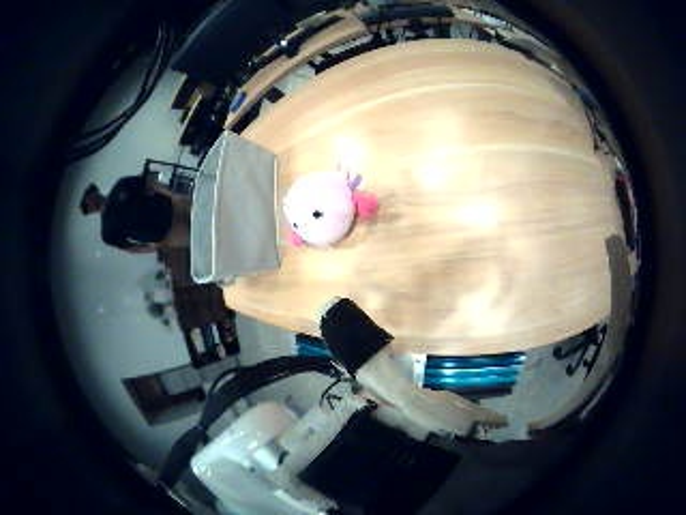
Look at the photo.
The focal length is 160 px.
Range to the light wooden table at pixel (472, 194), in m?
0.183 m

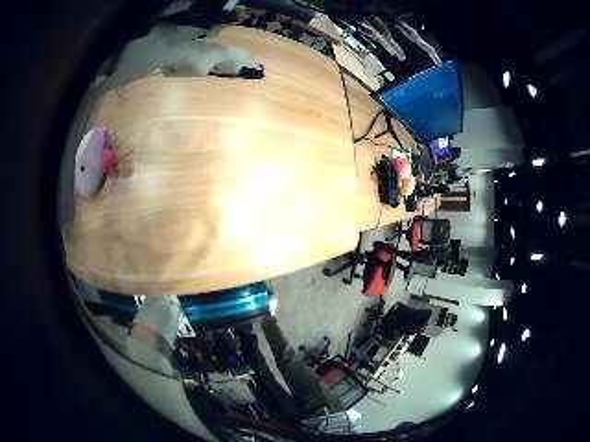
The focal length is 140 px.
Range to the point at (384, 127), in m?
0.681 m

